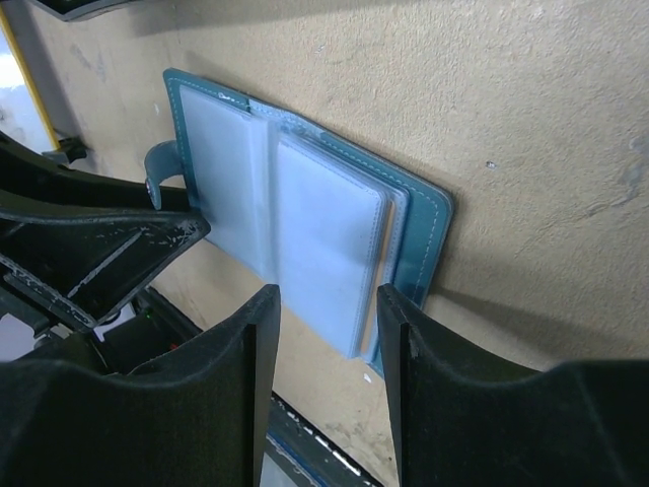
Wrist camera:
Which sits in front relative to the camera, the spot at 430,463 or the spot at 542,124?
(A) the spot at 430,463
(B) the spot at 542,124
=> A
Which sits in front relative to the camera, the spot at 284,20 or the spot at 618,146?
(A) the spot at 284,20
(B) the spot at 618,146
=> B
Which sits in front relative to the camera, the spot at 374,241 or the spot at 93,221?
(A) the spot at 93,221
(B) the spot at 374,241
=> B
